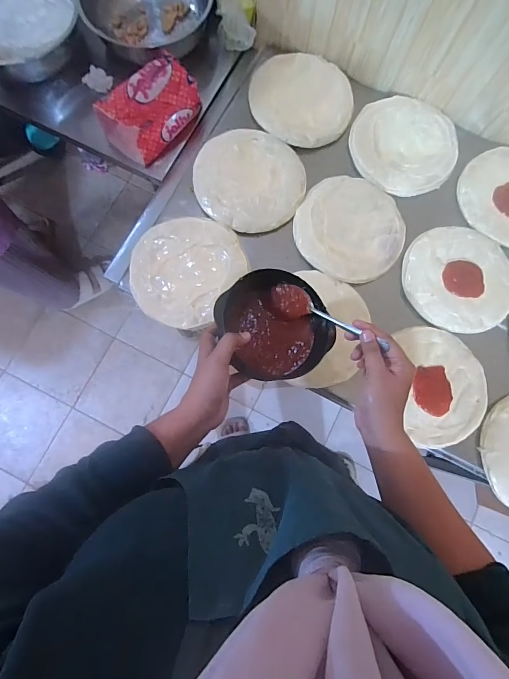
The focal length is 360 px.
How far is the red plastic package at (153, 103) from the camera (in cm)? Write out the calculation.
Endpoints: (111, 145), (191, 76)
Actual size ≈ 19.8 cm
Size in pixels = √((191 − 111)² + (145 − 76)²) = 106 px
Distance = focal length × actual size ÷ size in pixels = 360 × 19.8 ÷ 106 = 67.2 cm
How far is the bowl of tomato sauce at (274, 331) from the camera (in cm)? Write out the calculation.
Endpoints: (215, 324), (333, 324)
Actual size ≈ 15.2 cm
Size in pixels = 333 − 215 = 118 px
Distance = focal length × actual size ÷ size in pixels = 360 × 15.2 ÷ 118 = 46.4 cm
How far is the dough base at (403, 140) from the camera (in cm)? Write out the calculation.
Endpoints: (348, 146), (458, 146)
Actual size ≈ 21.3 cm
Size in pixels = 458 − 348 = 110 px
Distance = focal length × actual size ÷ size in pixels = 360 × 21.3 ÷ 110 = 69.7 cm
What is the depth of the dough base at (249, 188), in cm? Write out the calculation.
Endpoints: (192, 181), (306, 181)
Actual size ≈ 21.0 cm
Size in pixels = 306 − 192 = 114 px
Distance = focal length × actual size ÷ size in pixels = 360 × 21.0 ÷ 114 = 66.3 cm
